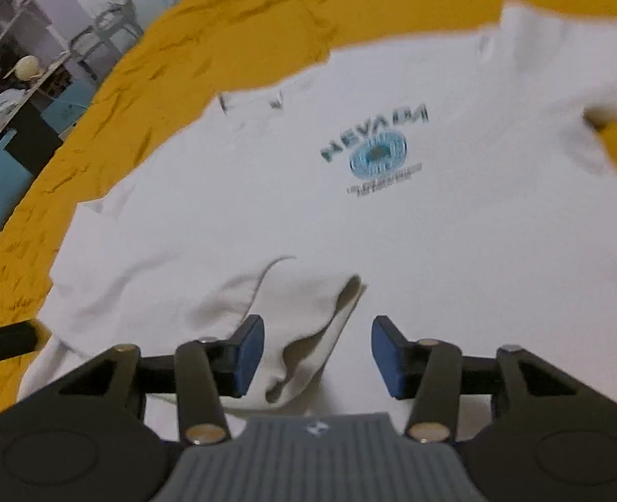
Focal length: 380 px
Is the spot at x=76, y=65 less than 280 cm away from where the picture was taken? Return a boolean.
True
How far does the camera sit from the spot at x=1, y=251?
Approx. 62.1 cm
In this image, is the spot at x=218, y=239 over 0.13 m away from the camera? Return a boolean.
True
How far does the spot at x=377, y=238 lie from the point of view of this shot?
Approx. 22.8 cm
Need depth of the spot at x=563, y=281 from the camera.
Approx. 14.9 cm
